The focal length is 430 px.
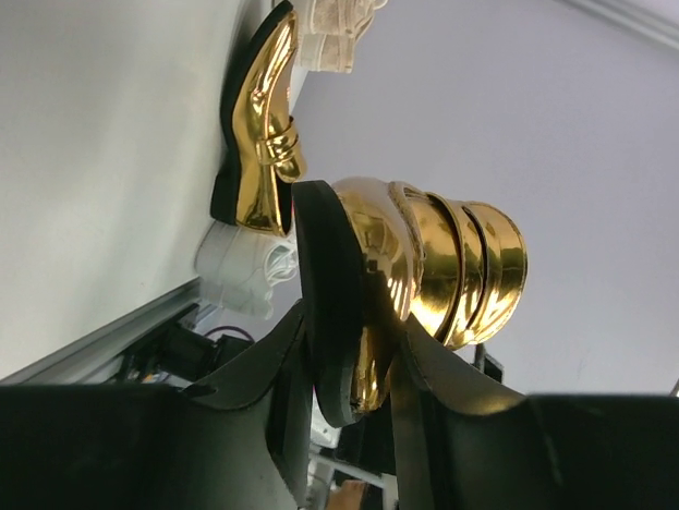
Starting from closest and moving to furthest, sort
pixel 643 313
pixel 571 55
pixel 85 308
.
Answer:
pixel 85 308
pixel 571 55
pixel 643 313

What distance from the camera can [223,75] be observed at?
0.424 metres

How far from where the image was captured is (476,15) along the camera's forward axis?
772 mm

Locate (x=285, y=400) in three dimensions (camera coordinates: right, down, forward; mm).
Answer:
(-10, 26, 76)

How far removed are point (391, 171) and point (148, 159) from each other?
21.30 inches

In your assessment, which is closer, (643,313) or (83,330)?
(83,330)

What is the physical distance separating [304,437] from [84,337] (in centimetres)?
35.6

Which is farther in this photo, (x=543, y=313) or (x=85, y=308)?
(x=543, y=313)

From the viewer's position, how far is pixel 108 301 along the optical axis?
0.394 m

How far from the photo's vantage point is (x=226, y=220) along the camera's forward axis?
1.877 feet

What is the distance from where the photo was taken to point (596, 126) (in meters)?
0.787

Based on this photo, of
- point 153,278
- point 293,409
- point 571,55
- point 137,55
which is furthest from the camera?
point 571,55

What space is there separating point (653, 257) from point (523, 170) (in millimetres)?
313

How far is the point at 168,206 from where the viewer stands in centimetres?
43.2

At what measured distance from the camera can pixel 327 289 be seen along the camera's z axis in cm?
10.6

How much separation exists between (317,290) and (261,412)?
49 millimetres

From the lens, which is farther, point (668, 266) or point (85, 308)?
point (668, 266)

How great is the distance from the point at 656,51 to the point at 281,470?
1.001 metres

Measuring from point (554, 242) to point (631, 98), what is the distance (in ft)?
0.986

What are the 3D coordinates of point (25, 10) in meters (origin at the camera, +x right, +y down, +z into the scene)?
(-0.143, -0.112, 0.196)

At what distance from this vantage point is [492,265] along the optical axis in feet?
0.589

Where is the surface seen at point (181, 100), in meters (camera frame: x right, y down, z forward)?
(-0.136, -0.132, 0.366)

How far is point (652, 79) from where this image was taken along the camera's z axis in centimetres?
77.0
